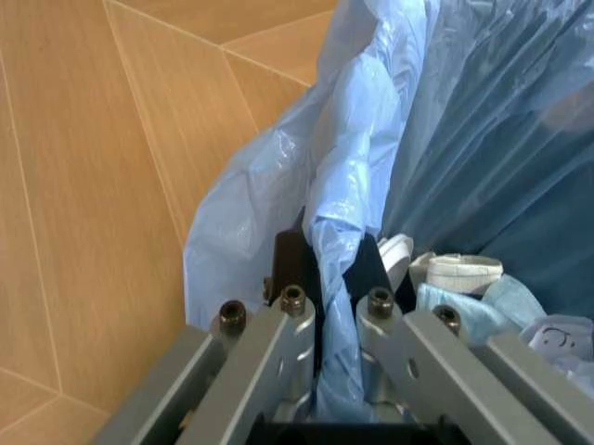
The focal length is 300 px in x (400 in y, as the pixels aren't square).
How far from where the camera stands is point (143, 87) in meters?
0.434

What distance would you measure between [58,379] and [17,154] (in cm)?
22.9

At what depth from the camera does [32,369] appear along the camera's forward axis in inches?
11.84

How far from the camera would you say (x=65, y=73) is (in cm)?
42.8

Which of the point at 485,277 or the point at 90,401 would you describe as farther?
the point at 90,401

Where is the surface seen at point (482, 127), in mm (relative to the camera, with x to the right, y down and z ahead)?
(113, -44, 184)

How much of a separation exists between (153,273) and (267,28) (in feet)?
1.148

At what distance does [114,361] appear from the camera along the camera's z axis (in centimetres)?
31.3

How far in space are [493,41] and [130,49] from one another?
477 millimetres

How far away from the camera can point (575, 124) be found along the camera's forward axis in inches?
6.61

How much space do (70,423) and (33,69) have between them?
0.368 m

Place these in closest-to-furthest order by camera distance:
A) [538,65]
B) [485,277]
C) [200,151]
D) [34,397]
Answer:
[538,65] → [485,277] → [34,397] → [200,151]

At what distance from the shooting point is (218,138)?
0.418 meters

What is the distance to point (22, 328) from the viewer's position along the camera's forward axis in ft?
1.025

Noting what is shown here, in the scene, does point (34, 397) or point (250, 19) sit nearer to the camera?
point (34, 397)

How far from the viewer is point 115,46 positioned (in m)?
0.454

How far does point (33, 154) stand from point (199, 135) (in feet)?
0.669

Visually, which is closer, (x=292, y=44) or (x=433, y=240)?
(x=433, y=240)

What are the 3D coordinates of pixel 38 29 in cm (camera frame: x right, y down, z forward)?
(-38.2, -21.7, 44.8)

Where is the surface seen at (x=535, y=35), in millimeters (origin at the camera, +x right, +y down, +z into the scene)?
(125, -74, 158)

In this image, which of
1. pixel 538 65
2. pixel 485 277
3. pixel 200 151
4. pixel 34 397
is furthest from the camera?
pixel 200 151

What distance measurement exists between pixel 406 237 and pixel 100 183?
0.362 m

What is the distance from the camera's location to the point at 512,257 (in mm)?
216
